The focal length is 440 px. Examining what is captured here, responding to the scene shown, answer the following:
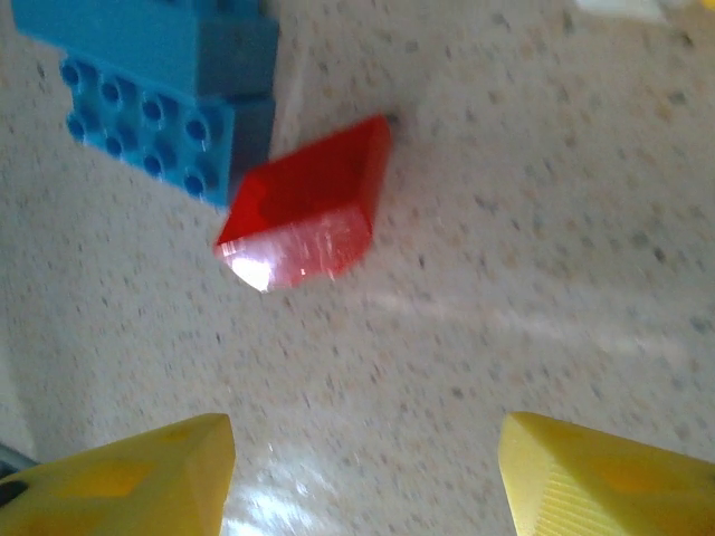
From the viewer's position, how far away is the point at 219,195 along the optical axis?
5.10 inches

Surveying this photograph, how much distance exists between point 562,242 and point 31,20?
5.93 inches

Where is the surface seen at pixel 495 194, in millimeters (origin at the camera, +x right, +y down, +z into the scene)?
(36, -20, 114)

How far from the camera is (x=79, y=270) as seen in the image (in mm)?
216

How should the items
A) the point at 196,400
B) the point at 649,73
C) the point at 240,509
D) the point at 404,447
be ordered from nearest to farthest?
1. the point at 649,73
2. the point at 404,447
3. the point at 196,400
4. the point at 240,509

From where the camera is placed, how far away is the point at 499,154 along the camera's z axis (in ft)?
0.358

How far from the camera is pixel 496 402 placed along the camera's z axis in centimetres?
14.2

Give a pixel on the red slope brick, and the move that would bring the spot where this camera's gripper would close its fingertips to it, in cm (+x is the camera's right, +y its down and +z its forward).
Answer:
[307, 212], offset (-1.3, -4.8, 0.7)

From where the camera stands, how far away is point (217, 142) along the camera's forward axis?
0.398 ft

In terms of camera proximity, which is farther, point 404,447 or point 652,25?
point 404,447

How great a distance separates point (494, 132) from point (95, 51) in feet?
0.337

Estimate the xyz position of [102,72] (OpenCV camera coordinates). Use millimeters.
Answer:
(-73, -57, 122)

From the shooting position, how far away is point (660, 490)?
0.064 metres

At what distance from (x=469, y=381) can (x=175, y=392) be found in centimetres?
15.8

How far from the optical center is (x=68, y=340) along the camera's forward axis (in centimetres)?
25.2

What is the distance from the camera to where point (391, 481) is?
18.1 cm

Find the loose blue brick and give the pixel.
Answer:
[156,89]

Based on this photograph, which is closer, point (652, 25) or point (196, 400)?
point (652, 25)

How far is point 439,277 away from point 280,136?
6.5 cm
